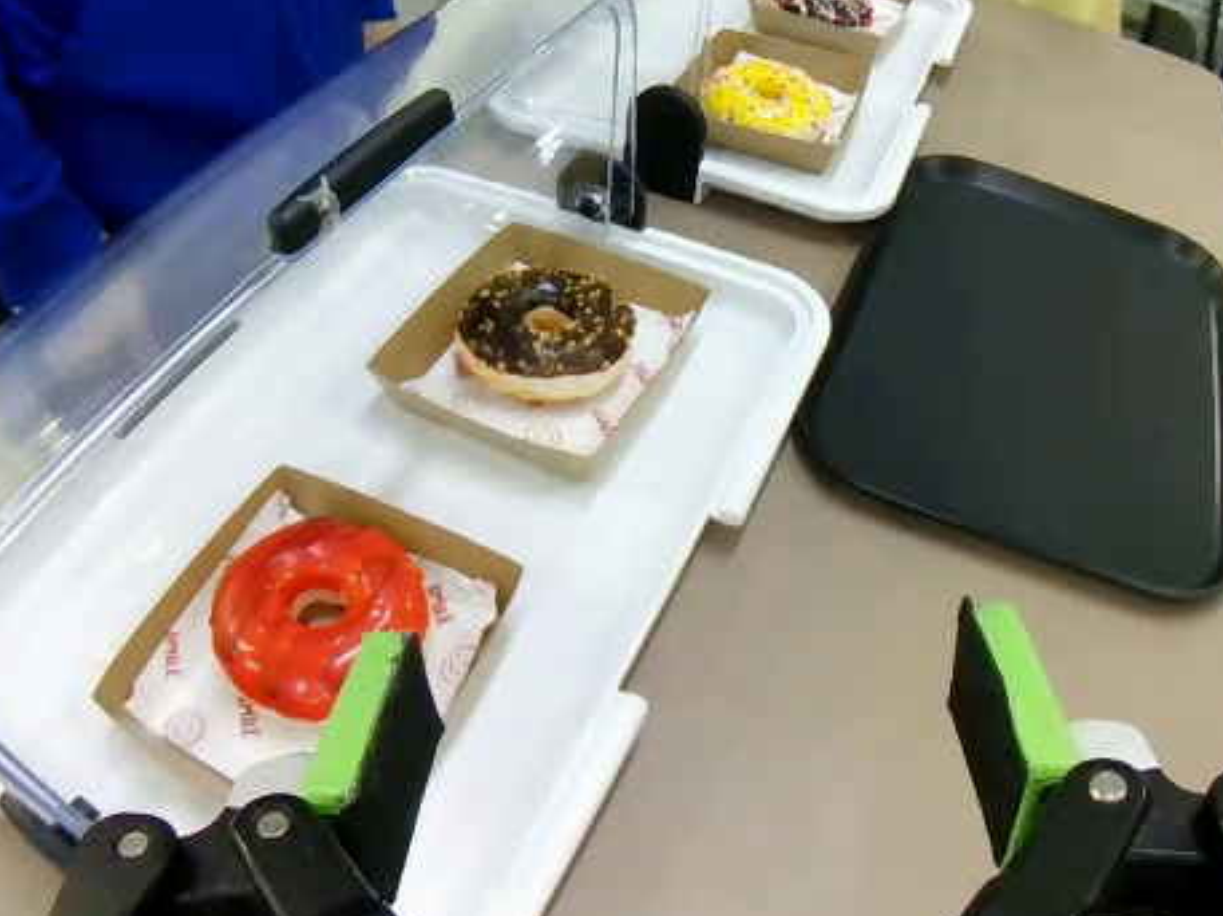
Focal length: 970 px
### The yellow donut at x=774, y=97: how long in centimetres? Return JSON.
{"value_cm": 9.5}

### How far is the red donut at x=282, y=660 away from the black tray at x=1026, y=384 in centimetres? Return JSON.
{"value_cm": 42.1}

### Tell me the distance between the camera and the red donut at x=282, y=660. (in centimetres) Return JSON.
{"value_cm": 35.3}

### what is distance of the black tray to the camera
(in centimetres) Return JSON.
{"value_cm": 53.0}

